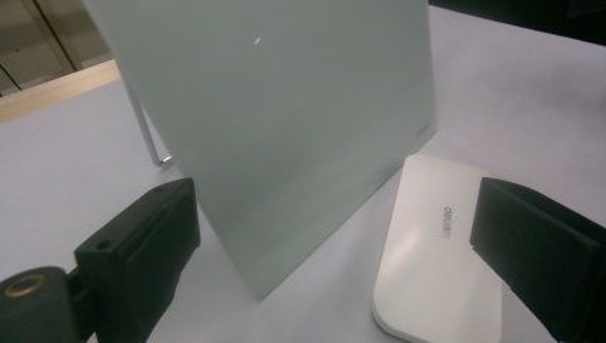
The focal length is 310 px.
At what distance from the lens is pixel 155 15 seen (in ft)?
0.369

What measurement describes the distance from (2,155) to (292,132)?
280 millimetres

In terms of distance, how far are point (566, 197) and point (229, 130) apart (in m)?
0.252

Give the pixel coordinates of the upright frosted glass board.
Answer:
[286,120]

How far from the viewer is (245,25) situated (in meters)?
0.138

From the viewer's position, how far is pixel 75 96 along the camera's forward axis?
33.3cm

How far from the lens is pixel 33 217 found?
22.7 centimetres

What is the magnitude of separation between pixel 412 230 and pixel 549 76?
0.315m

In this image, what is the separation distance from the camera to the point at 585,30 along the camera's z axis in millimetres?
447

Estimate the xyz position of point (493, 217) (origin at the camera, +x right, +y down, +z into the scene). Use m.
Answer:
(0.052, 0.013, 0.085)

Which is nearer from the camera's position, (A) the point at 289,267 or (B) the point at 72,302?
(B) the point at 72,302

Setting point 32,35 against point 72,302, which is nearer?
point 72,302

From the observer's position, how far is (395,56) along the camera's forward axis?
8.59 inches

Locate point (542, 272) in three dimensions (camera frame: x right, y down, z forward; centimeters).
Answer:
(5.5, 2.3, 7.0)

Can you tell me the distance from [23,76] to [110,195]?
1.255 meters

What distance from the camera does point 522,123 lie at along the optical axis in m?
0.295

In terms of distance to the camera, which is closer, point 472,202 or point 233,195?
point 233,195

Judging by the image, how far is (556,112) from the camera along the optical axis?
1.006ft

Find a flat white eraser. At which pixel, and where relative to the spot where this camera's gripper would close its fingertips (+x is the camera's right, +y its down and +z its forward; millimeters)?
(430, 250), offset (61, 36, 58)
